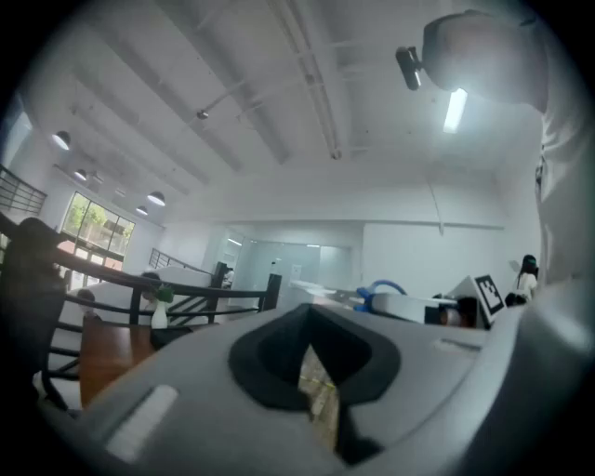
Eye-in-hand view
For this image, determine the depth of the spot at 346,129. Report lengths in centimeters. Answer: Looks like 187.9 cm.
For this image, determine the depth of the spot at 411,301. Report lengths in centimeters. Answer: Looks like 12.4 cm.
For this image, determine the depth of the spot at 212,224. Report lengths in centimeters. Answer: Looks like 348.5 cm.
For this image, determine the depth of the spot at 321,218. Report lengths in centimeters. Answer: Looks like 215.3 cm.
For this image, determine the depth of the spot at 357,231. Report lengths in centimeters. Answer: Looks like 408.5 cm.
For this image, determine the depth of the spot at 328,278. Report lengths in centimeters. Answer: Looks like 395.8 cm.
